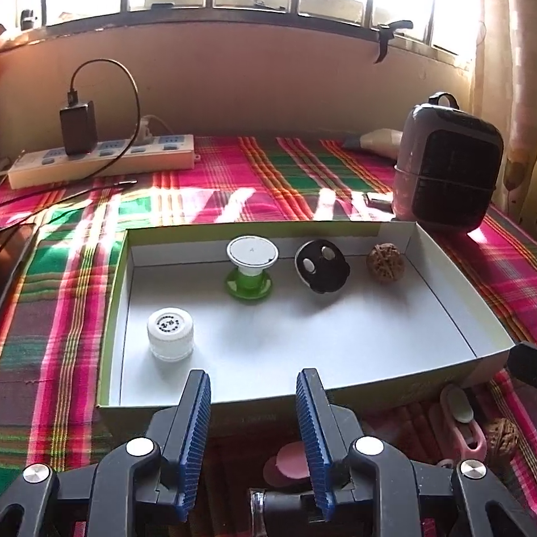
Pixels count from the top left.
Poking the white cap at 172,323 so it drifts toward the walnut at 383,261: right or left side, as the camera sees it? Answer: left
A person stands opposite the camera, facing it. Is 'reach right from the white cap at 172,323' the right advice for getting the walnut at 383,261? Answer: no
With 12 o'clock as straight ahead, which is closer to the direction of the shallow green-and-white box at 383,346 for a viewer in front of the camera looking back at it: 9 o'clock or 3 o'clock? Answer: 9 o'clock
